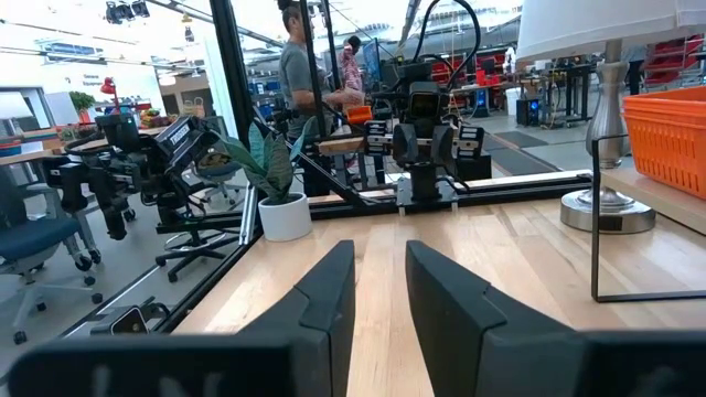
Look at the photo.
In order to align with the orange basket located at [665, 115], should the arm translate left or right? Measured against the claw, the orange basket located at [665, 115] lies right.
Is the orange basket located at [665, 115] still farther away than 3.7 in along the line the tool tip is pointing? yes
